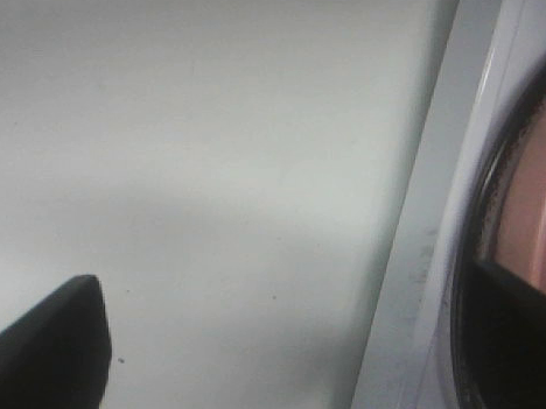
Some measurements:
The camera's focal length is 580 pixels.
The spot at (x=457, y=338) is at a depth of 205 millimetres.
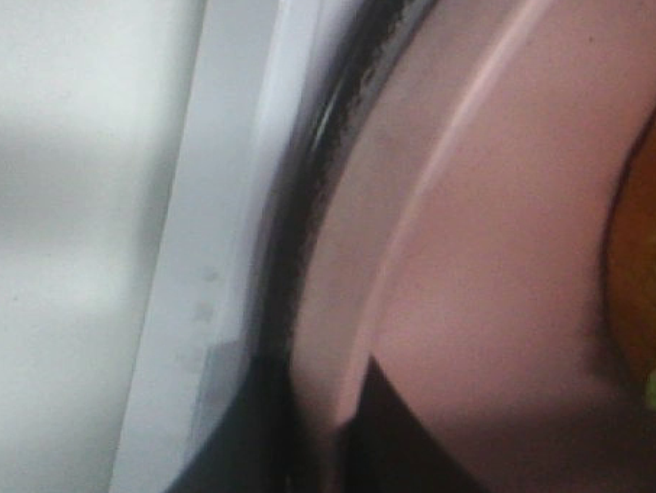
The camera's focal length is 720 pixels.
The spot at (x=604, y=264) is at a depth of 154 millimetres.
